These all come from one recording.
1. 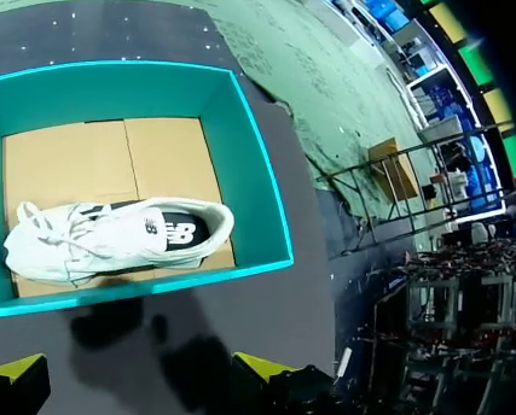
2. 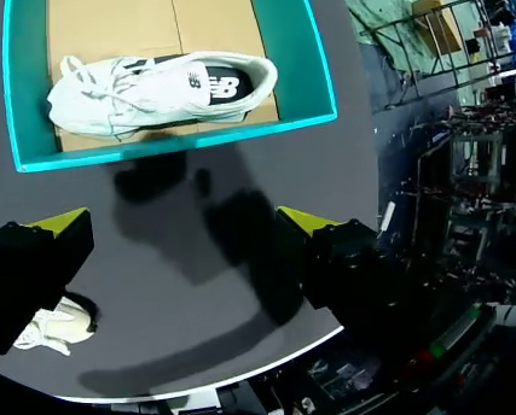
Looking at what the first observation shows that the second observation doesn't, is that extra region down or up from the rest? Up
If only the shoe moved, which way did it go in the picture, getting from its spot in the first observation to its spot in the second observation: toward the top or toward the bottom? Toward the top
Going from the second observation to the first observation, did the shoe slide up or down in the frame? Down
